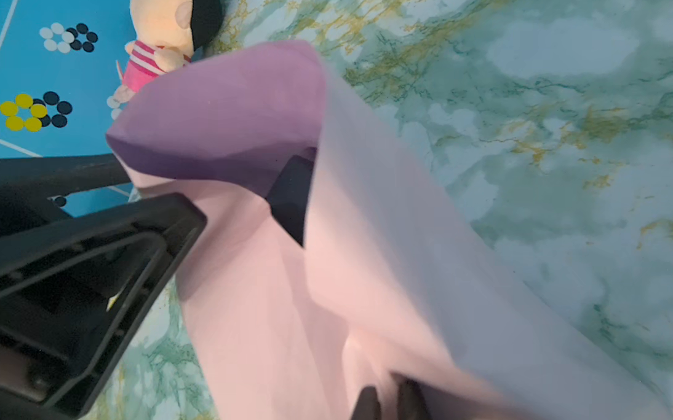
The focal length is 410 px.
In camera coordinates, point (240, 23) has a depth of 20 inches.
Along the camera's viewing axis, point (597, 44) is 8 inches out.
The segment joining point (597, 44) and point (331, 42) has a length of 9 inches.
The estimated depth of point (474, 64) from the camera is 10 inches.
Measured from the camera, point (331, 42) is 15 inches away.
